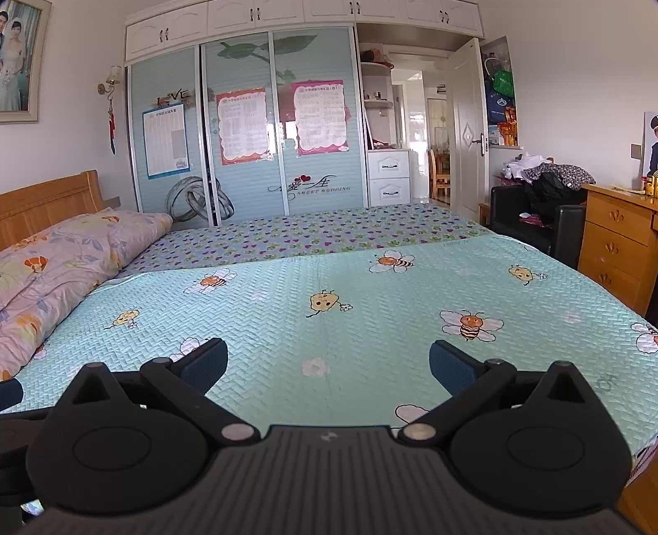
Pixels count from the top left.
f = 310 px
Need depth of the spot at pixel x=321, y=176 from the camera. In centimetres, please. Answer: Roughly 255.0 centimetres.
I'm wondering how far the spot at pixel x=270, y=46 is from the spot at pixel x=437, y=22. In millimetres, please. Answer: About 1532 millimetres apart.
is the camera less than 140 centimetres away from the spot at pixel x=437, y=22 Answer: no
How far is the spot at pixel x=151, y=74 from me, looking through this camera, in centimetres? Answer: 202.3 centimetres, roughly.
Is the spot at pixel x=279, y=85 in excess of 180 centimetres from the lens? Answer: yes
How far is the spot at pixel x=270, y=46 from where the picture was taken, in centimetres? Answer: The depth is 209.1 centimetres.
